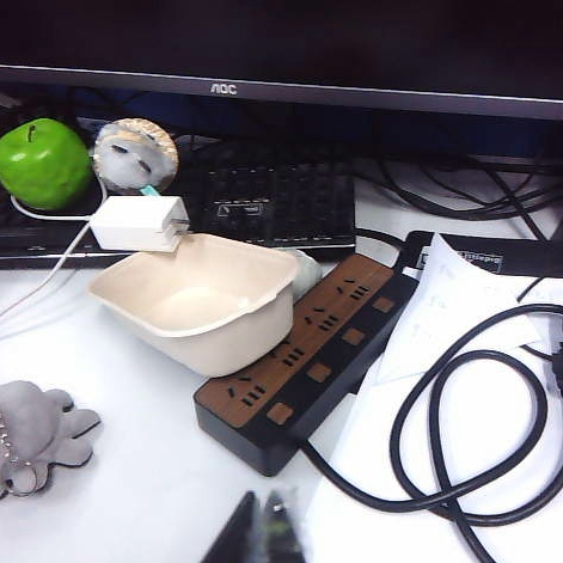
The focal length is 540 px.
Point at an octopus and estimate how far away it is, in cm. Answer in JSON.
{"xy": [19, 436], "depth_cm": 34.7}
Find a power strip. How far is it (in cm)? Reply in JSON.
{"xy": [305, 360], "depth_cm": 38.9}
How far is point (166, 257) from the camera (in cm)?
48.3
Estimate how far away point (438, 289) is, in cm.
46.8
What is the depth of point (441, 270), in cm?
48.0
